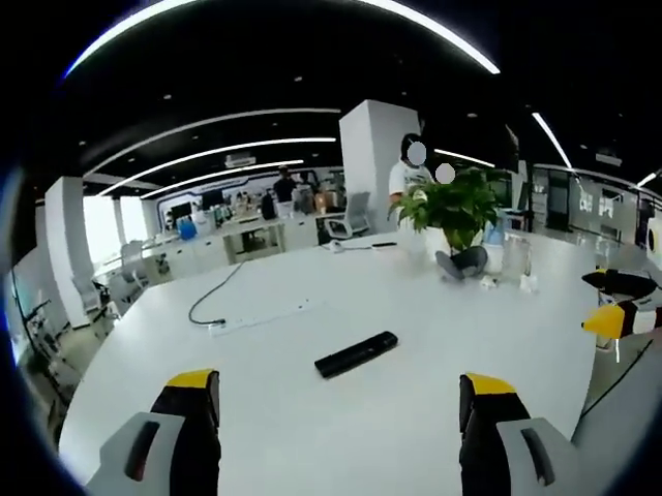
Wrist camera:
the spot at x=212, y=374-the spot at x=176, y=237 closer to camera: the spot at x=212, y=374
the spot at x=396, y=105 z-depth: 9 feet
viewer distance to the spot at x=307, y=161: 18 feet
